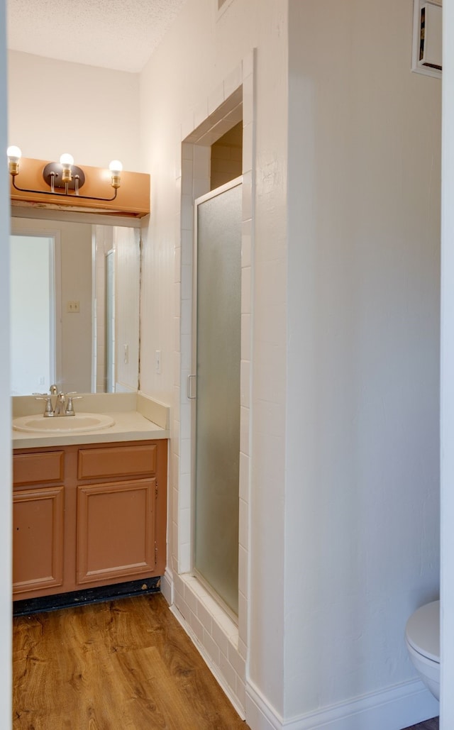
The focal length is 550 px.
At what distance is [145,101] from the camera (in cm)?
299

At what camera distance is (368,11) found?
1688 millimetres

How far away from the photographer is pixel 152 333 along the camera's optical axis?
2965mm

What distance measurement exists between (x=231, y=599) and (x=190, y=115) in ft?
6.55

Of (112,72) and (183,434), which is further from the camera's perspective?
(112,72)

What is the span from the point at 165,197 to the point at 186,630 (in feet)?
6.66

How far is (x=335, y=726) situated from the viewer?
5.58 ft

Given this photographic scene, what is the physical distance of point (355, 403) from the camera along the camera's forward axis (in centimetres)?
173

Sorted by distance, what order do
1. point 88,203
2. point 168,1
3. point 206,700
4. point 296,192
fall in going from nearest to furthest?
point 296,192, point 206,700, point 168,1, point 88,203

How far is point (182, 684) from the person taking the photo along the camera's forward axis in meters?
2.06

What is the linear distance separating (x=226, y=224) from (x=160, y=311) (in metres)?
0.81

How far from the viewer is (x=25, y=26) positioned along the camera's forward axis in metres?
2.60

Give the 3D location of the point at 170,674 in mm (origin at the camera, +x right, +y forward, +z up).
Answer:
(-217, 2127, -1193)

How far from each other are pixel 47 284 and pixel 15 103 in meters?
0.93

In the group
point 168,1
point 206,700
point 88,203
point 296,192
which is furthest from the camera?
point 88,203

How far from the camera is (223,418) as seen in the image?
7.26ft

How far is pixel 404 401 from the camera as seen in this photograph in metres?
1.82

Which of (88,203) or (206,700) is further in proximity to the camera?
(88,203)

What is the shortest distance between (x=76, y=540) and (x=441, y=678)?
2023mm

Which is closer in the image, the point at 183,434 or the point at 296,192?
the point at 296,192

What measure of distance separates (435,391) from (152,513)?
5.01 feet

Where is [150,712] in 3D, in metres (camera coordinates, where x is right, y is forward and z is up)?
(-0.26, 1.92, -1.21)

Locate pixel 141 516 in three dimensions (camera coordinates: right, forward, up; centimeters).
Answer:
(-42, 273, -75)
